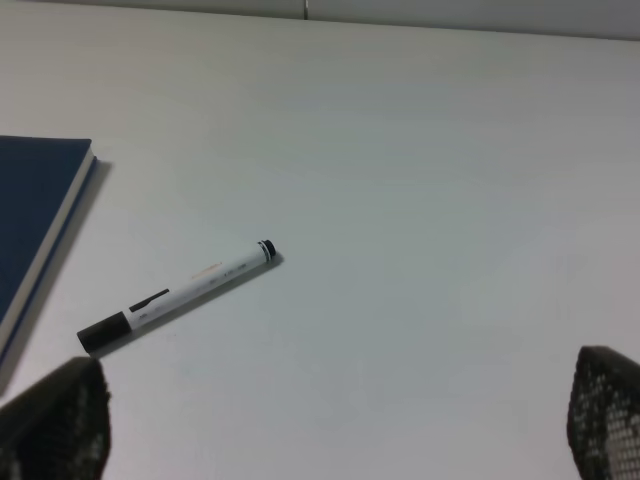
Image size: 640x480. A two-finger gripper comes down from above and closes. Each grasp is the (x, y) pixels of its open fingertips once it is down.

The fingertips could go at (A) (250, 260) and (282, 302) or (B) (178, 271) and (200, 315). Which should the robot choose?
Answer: B

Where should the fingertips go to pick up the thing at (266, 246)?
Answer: [[172, 276], [195, 313]]

